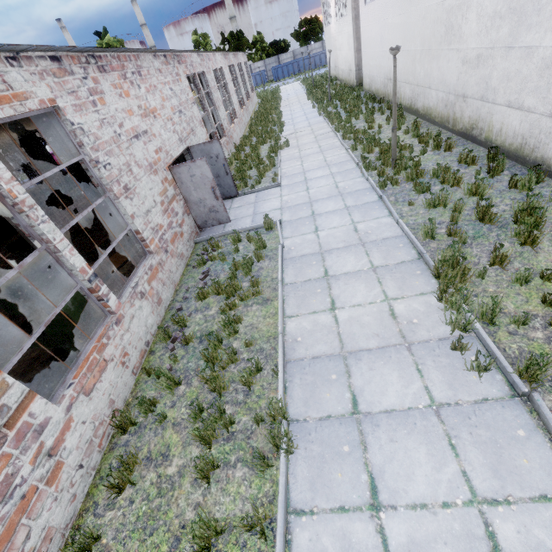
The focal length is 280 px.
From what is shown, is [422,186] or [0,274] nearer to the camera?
[422,186]

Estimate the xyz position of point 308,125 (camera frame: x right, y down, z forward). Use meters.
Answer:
(2.09, -9.72, 17.83)

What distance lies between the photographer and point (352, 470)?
3318 millimetres

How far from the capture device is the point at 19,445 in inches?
127

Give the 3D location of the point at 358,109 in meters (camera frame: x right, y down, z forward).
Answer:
(5.06, -10.25, 16.95)

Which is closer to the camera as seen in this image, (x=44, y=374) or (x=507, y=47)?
(x=44, y=374)

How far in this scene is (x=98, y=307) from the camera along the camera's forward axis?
16.1 feet

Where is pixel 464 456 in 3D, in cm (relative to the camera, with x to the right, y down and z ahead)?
(215, 206, 315)

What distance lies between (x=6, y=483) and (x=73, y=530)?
3.94ft

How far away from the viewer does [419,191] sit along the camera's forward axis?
7.74m

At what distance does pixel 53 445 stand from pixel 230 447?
2.29m

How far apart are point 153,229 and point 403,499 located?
683cm

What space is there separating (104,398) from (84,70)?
20.5 ft

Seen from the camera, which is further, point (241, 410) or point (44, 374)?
point (44, 374)

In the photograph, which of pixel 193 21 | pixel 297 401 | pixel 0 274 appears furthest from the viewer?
pixel 193 21

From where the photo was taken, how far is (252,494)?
133 inches

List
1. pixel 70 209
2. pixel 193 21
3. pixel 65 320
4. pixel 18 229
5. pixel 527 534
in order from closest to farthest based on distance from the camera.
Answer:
pixel 527 534 → pixel 65 320 → pixel 18 229 → pixel 70 209 → pixel 193 21

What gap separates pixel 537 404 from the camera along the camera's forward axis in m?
3.25

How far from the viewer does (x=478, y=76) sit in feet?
28.3

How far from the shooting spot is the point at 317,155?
1269cm

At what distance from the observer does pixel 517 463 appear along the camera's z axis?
300 cm

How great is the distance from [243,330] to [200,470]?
247 centimetres

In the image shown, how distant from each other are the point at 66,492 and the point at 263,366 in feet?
10.0
